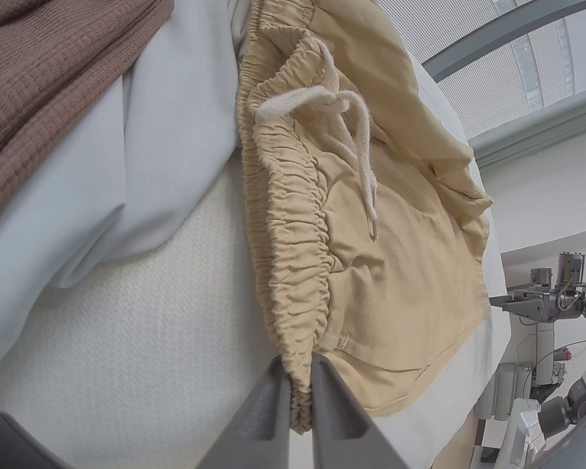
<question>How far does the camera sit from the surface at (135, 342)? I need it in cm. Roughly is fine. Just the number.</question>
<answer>6</answer>
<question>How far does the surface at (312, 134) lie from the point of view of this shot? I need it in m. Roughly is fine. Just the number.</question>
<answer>0.11</answer>
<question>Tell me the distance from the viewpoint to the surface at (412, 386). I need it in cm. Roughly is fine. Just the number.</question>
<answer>13</answer>
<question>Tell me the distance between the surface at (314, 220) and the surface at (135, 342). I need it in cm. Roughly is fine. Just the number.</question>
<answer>8</answer>
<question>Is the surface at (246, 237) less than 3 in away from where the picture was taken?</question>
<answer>no</answer>
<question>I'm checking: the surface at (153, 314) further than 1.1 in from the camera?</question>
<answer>yes</answer>
